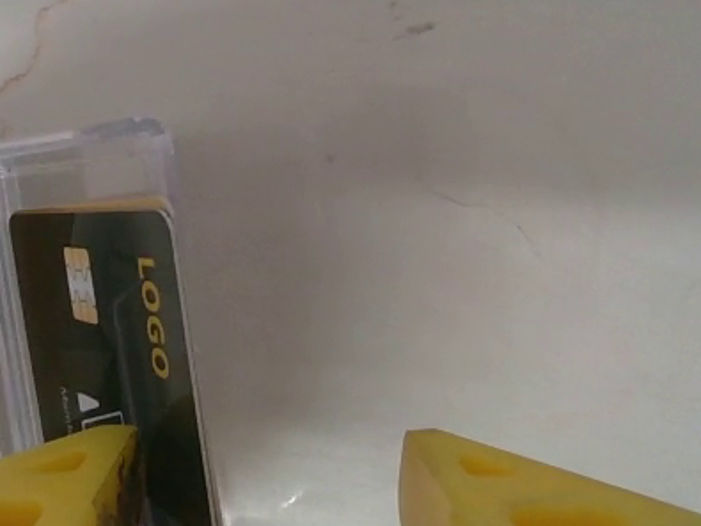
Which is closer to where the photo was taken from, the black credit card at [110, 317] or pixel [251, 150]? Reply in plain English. The black credit card at [110, 317] is nearer.
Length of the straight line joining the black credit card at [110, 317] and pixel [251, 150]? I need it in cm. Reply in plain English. My estimate is 5.4cm.
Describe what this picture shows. A black card marked LOGO sits in a clear plastic holder on a pale, marked surface, with two yellow gripper fingers at the bottom of the view.
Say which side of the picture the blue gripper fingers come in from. The fingers are yellow, not blue; they come in from the bottom.
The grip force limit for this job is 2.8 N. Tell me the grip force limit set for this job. The grip force limit is 2.8 N.
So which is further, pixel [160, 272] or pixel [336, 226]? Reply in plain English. Pixel [336, 226] sits farther back.
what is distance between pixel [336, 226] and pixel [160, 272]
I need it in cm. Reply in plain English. Straight line: 5.8cm.
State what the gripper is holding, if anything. The gripper's jaws are open with nothing held between them.
